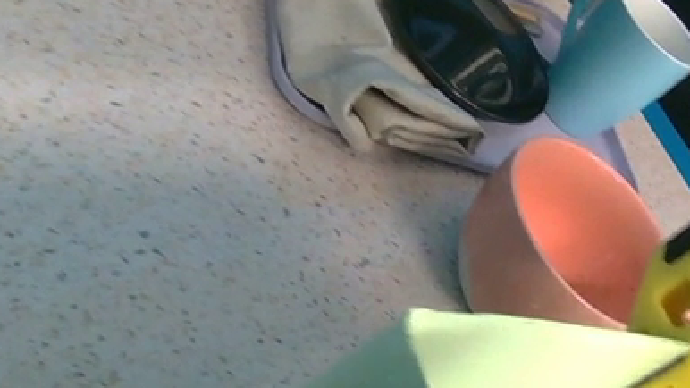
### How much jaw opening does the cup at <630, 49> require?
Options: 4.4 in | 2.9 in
4.4 in

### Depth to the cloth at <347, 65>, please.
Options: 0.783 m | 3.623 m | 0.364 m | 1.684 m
0.364 m

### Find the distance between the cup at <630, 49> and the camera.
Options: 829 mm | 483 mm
483 mm

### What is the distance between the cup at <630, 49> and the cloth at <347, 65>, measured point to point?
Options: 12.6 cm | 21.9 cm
21.9 cm

